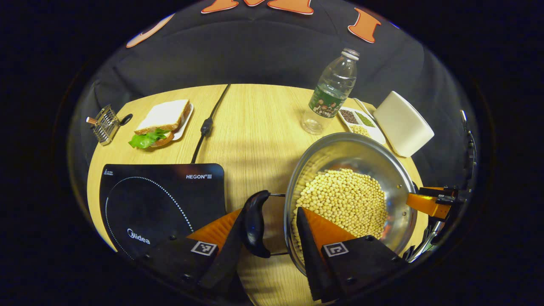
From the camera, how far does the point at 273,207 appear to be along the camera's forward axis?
7.11 inches

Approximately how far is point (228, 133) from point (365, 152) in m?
0.254

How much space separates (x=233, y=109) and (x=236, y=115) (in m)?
0.026

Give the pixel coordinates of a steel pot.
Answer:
(397,178)

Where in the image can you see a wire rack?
(103, 124)

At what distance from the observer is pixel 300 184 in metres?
0.178

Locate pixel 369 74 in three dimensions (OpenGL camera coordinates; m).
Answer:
(0.404, 0.376, -0.345)

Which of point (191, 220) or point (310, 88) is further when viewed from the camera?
point (310, 88)

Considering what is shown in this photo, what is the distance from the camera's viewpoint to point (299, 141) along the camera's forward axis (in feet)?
0.868

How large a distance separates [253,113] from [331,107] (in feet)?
0.549

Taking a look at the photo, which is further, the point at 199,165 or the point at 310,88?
the point at 310,88

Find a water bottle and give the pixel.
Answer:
[332,91]

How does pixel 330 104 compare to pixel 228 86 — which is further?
pixel 228 86

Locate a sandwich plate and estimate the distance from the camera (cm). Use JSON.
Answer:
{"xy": [161, 123], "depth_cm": 17.6}

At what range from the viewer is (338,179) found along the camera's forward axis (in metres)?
0.202

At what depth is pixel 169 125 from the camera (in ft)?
0.602

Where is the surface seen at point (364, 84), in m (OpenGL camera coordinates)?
(0.401, 0.345, -0.406)

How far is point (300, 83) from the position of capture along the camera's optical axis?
444mm

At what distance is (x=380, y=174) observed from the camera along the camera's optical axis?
0.199 meters

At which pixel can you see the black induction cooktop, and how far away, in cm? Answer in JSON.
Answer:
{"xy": [161, 199], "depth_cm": 11.1}

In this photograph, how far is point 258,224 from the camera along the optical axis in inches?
4.32

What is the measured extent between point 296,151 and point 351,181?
0.120m
